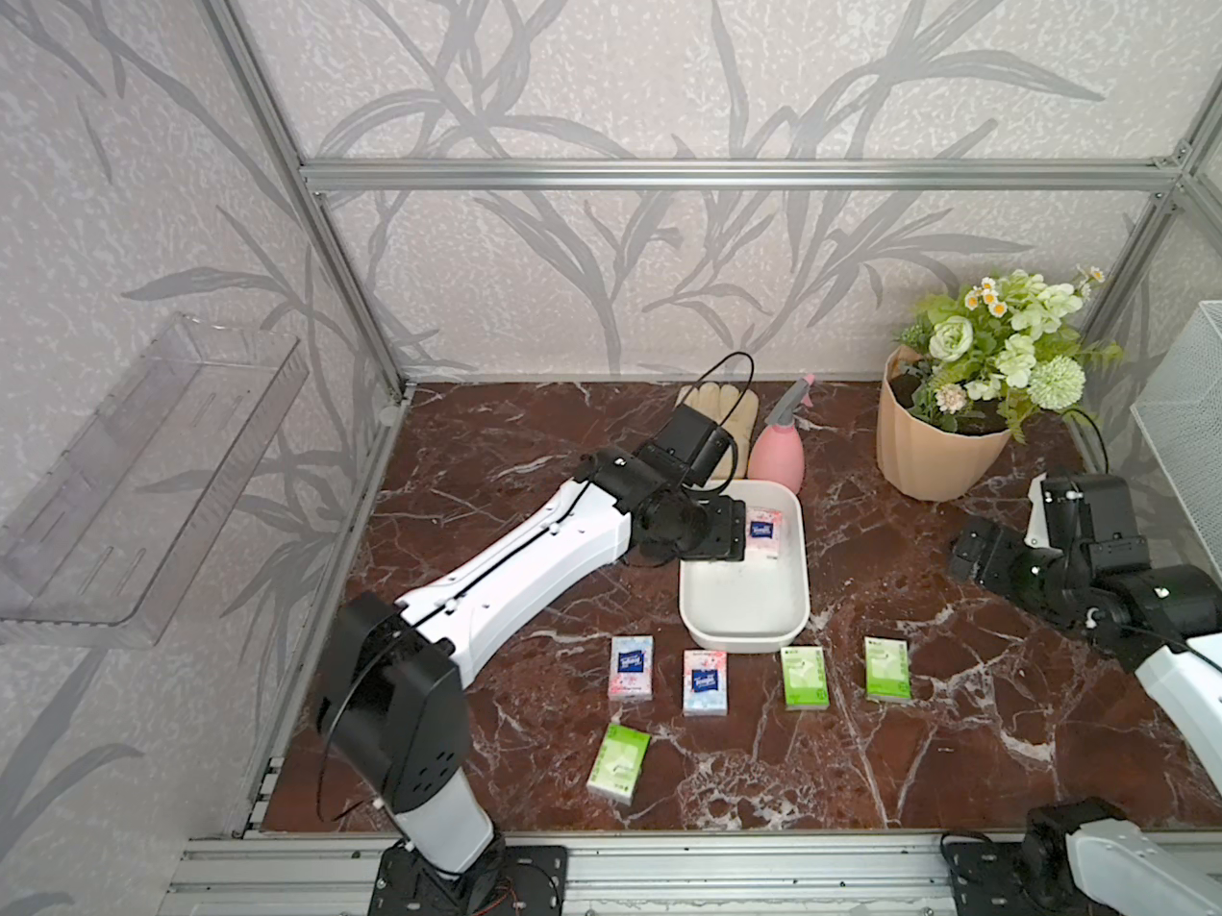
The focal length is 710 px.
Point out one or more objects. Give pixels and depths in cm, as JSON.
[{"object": "pink spray bottle", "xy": [777, 448], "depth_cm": 98.9}, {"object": "terracotta pot with flowers", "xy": [977, 365], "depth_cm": 87.5}]
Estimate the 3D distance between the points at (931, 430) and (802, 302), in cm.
34.0
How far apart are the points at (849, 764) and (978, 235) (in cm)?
76.6
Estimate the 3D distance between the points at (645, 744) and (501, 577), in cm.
42.1
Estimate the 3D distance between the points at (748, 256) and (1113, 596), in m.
0.73
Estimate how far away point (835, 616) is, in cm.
95.2
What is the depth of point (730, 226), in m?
1.05
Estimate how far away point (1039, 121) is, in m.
0.94
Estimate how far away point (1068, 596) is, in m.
0.60
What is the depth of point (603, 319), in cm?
117.9
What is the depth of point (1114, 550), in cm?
56.8
